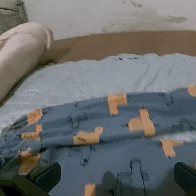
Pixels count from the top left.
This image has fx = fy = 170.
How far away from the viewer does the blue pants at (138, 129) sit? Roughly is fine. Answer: 11 inches.
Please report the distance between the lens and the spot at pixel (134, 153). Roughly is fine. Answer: 9 inches.
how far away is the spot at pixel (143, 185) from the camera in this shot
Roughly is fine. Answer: 7 inches.
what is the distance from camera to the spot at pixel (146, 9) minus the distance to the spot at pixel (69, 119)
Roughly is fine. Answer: 32 inches.
